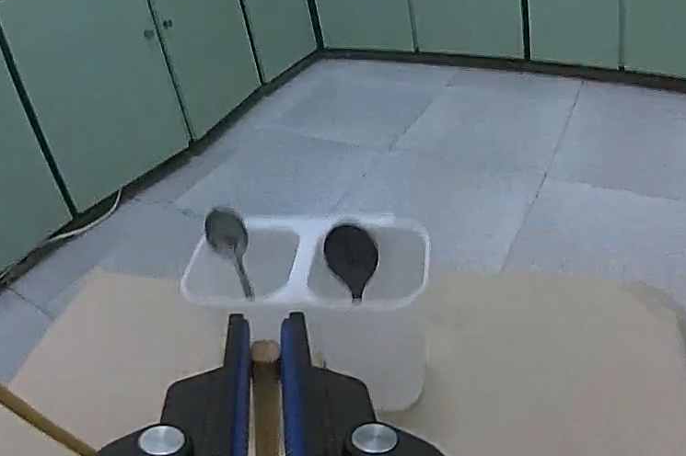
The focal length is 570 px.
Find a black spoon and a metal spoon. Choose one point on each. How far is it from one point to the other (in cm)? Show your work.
Black spoon: at (353, 254), depth ≈ 35.0 cm
Metal spoon: at (225, 228), depth ≈ 37.8 cm
Offset across the image ≈ 8.3 cm
Depth offset = 37.8 − 35.0 = 2.8 cm
Straight-line distance = √(offset across the image² + depth offset²) = √(8.3² + 2.8²) = 8.8 cm
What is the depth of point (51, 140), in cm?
152.0
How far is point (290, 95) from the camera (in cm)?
220.9
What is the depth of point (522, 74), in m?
1.92
